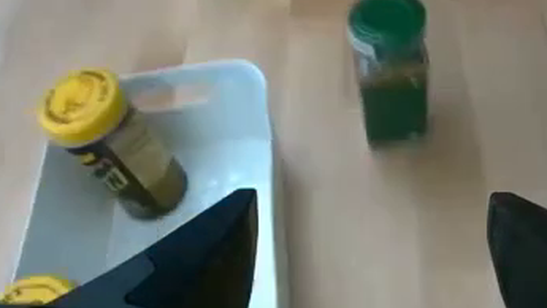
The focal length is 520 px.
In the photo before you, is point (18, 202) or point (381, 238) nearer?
point (381, 238)

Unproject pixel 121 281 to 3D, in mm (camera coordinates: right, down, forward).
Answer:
(-19, 16, 69)

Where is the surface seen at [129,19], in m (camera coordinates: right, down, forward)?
(-0.138, -0.130, 0.501)

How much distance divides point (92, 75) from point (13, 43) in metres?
0.270

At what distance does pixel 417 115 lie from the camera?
33.3 cm

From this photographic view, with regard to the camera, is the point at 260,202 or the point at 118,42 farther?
the point at 118,42

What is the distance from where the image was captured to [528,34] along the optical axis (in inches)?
15.31

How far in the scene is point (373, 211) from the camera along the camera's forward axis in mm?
340

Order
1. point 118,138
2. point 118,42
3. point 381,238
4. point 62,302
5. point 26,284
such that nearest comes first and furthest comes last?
point 62,302 → point 26,284 → point 118,138 → point 381,238 → point 118,42

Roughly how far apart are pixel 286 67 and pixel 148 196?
15.7 cm

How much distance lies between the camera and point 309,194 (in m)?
0.358

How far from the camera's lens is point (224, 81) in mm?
336

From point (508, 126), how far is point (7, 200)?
38.0 cm

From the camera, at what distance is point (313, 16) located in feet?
1.478

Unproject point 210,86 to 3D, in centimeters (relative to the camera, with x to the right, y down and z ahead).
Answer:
(-4.1, -4.4, 33.9)

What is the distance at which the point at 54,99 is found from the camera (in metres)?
0.297

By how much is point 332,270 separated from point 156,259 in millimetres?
264

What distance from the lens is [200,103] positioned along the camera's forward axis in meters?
0.353

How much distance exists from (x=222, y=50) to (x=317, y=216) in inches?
7.25

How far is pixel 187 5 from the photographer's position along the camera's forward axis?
0.495m

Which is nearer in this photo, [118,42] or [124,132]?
[124,132]

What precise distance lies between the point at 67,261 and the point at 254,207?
0.263 metres

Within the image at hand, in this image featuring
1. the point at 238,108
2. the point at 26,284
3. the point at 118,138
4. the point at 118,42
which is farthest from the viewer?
the point at 118,42
